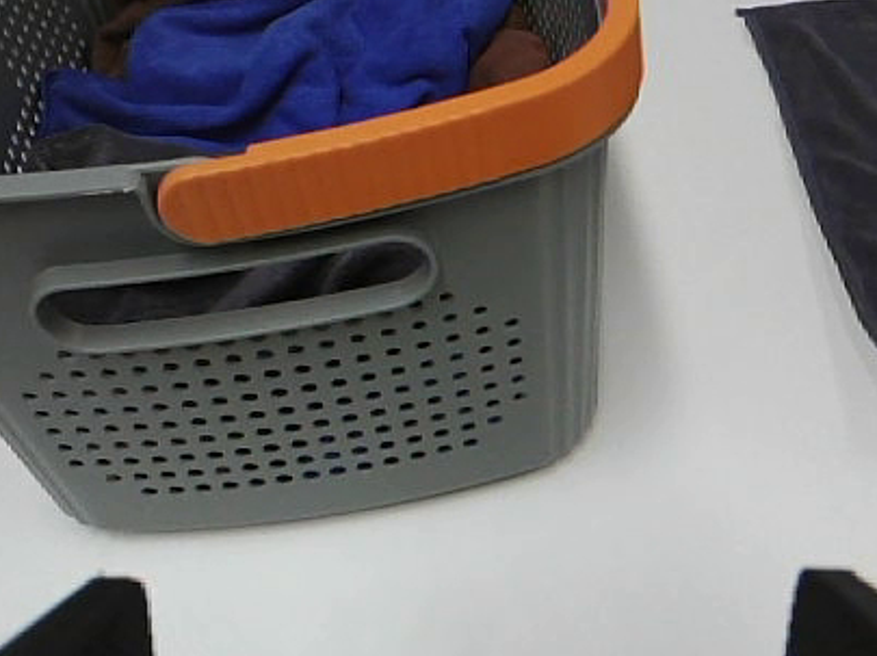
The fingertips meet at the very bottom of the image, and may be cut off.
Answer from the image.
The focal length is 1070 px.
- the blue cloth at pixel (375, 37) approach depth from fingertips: 44.0cm
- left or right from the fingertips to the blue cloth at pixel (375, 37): left
